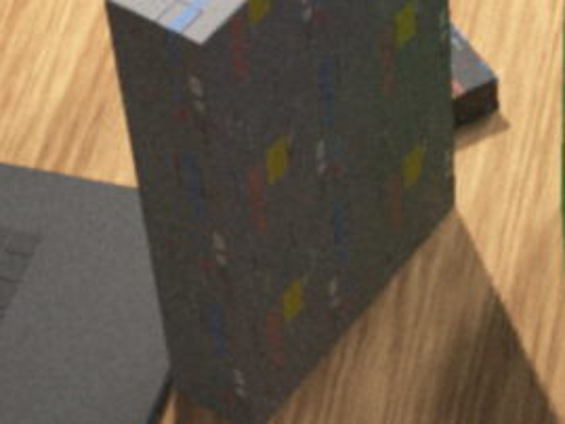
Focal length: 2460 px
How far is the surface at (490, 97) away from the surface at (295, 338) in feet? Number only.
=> 0.7
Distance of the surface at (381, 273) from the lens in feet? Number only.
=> 4.4
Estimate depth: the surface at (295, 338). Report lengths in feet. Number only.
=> 4.3
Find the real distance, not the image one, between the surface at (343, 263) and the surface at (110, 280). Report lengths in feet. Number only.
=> 0.5
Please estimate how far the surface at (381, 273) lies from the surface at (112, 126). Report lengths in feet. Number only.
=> 0.7
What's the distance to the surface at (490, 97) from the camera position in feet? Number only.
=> 4.7
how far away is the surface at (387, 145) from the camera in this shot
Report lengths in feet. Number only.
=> 4.2
